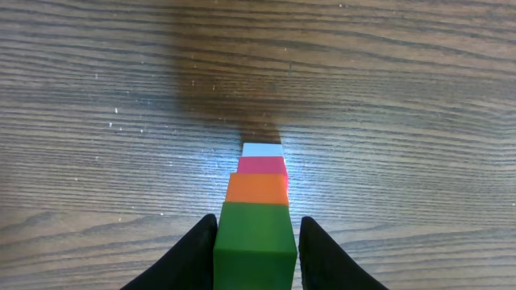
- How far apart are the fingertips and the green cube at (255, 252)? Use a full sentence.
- The distance separating the green cube at (255, 252) from the fingertips is 0.023 metres.
